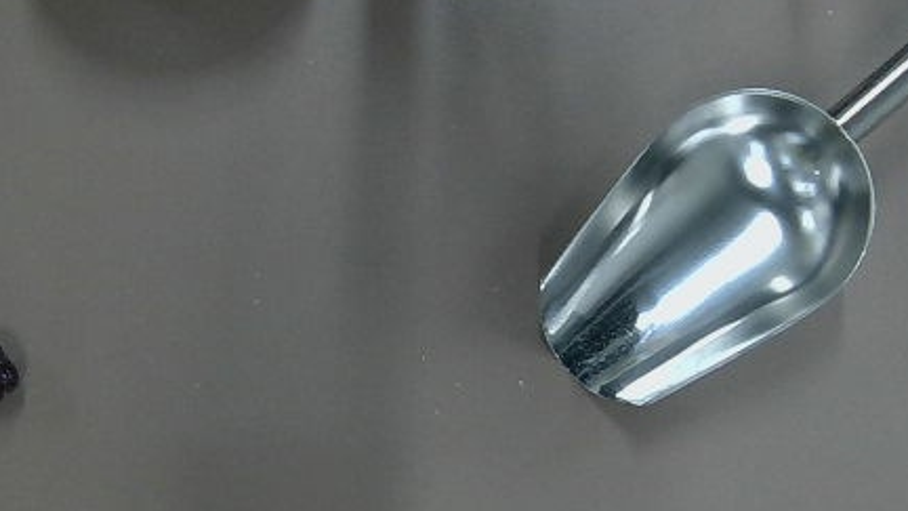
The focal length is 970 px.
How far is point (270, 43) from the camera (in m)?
0.449
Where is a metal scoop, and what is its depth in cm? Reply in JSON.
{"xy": [734, 228], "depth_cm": 41.2}
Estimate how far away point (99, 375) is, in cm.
42.3
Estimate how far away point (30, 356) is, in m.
0.424
